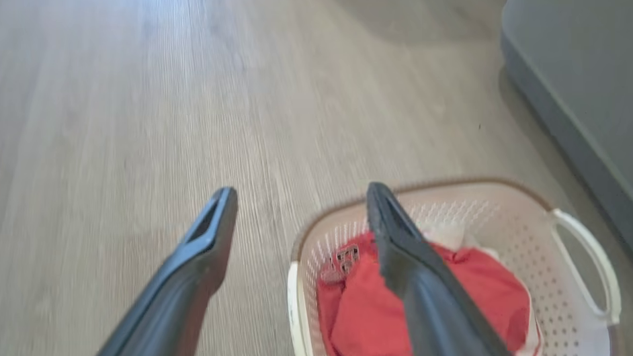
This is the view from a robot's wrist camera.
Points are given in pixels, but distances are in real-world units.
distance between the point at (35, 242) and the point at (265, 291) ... 40.8 cm
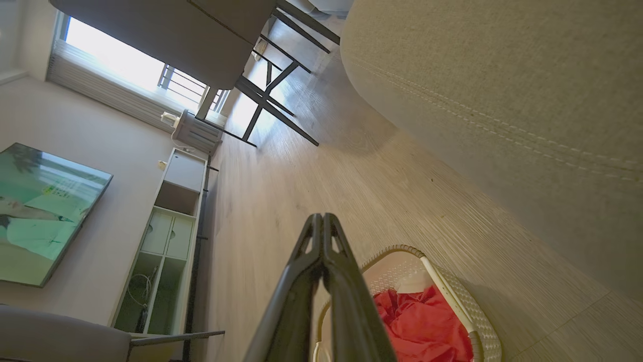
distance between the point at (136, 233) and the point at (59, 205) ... 56.9 cm
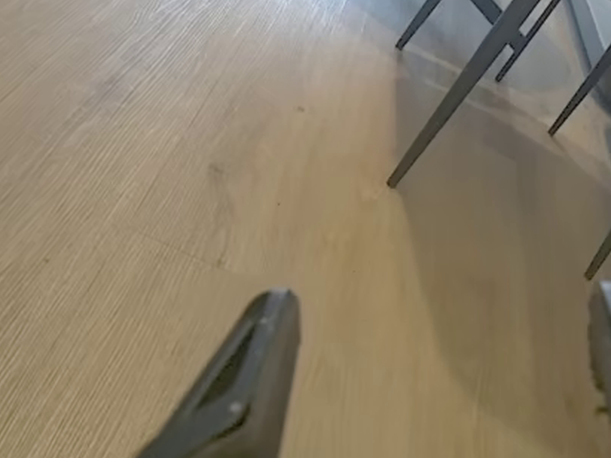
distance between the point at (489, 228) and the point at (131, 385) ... 64.7 cm
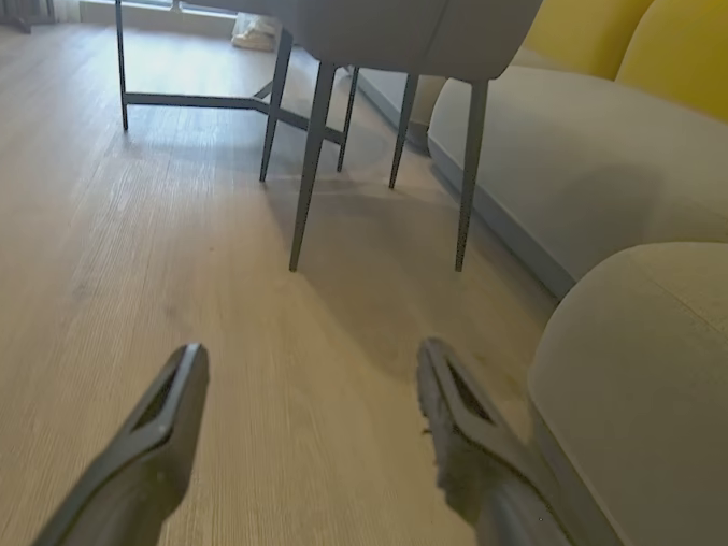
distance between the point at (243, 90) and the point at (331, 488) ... 186.9 cm
